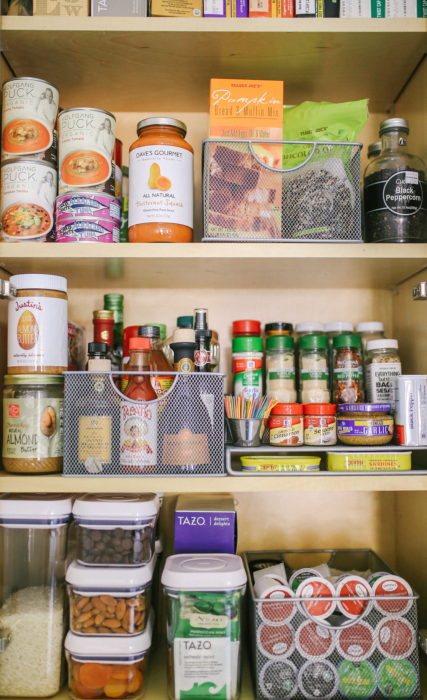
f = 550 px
What's the depth to the container of almonds near x=109, y=598?
A. 435mm
B. 689mm
-> B. 689mm
what depth is the gray mesh storage basket near x=143, y=426 at
A. 696mm
B. 1298mm
-> A. 696mm
depth from camera for the white container lid near x=110, y=577
A. 688mm
B. 383mm
-> A. 688mm
Ranking the surface at x=115, y=596 and the surface at x=378, y=96 by distance from the camera, which comes out farther?
A. the surface at x=115, y=596
B. the surface at x=378, y=96
-> B. the surface at x=378, y=96
Camera-to-surface at x=182, y=551 range?
A. 759mm
B. 1291mm
-> A. 759mm
Is the surface at x=254, y=120 less than 440mm away from where the picture was taken?
A. No
B. Yes
-> A. No
